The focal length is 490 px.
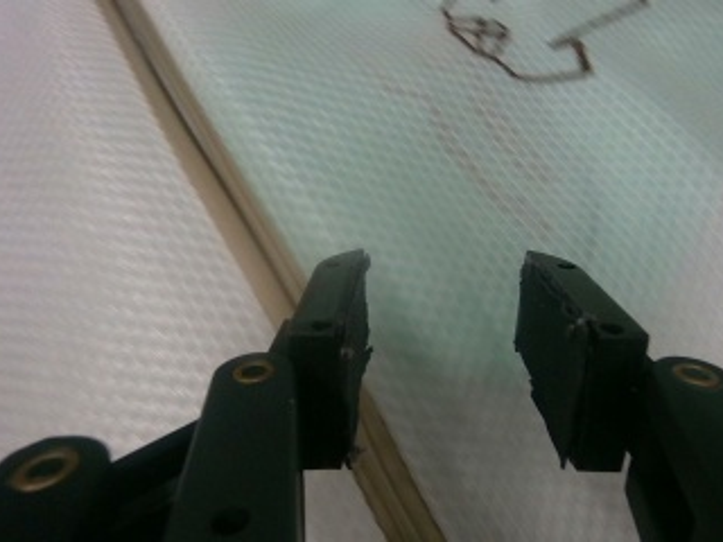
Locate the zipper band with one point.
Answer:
(256, 247)

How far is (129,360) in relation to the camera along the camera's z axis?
0.135 meters

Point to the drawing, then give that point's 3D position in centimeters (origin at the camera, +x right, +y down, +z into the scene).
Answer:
(504,44), at (5.3, -8.3, 17.5)

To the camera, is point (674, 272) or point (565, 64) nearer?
point (674, 272)

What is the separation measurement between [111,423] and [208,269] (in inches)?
1.82

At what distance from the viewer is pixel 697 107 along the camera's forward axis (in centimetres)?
16.3

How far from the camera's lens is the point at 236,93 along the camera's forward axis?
6.61 inches

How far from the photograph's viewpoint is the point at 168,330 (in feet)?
0.450

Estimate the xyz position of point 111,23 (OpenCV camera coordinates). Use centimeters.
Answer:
(-9.3, -9.3, 19.0)

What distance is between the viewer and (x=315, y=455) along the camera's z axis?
0.248ft

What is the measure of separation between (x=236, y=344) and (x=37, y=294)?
2.48 inches

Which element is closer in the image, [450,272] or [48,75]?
[450,272]

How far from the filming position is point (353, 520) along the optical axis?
0.323 feet

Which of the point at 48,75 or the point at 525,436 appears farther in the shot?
the point at 48,75

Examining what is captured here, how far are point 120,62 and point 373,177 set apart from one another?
105 millimetres

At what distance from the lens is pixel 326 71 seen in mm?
174

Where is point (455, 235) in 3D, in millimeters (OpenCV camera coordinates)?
(28, -10, 146)

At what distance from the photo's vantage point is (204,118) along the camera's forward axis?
165mm

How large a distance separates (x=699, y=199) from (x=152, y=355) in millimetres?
168
